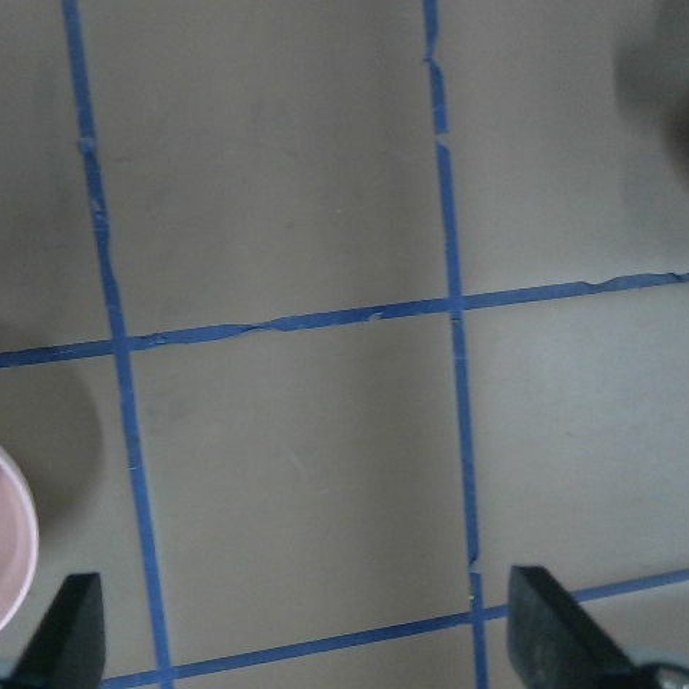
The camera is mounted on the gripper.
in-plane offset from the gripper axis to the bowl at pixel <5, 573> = Left: 0.169 m, down: 0.111 m
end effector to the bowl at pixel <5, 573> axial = 0.252 m
